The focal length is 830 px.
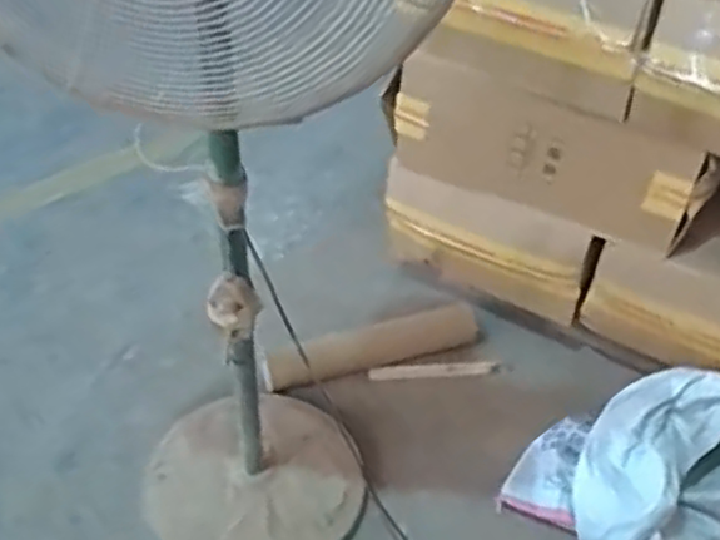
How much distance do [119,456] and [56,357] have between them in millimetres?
348

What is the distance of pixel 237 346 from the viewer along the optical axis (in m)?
1.228

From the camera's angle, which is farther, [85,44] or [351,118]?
[351,118]

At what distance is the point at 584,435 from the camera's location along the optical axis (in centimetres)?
152.8

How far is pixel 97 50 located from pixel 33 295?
1220 mm

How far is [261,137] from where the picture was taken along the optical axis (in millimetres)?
2080

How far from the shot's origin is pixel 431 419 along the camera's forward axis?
173.3 cm

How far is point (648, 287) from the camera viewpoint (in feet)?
5.221

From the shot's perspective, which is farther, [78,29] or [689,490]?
[689,490]

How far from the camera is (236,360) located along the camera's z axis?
4.163 ft

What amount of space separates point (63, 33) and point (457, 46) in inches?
33.06

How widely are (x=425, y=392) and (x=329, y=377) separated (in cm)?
20.6

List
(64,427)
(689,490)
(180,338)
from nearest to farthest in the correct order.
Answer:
(689,490) < (64,427) < (180,338)

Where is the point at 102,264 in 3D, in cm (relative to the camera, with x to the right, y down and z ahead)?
(-63.4, -0.6, 204.7)

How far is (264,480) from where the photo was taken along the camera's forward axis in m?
1.490

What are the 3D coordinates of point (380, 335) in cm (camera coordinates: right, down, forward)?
(4.2, 14.3, 176.5)

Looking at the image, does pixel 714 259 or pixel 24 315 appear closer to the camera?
pixel 714 259

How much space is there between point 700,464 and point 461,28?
2.879 ft

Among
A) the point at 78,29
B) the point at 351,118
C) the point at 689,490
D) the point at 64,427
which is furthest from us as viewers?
the point at 351,118

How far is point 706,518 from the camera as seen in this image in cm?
142.9

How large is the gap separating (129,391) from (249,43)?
1.059 metres

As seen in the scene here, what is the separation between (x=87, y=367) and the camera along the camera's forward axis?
1768 mm

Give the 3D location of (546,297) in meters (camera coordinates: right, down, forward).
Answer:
(0.390, 0.062, 1.735)
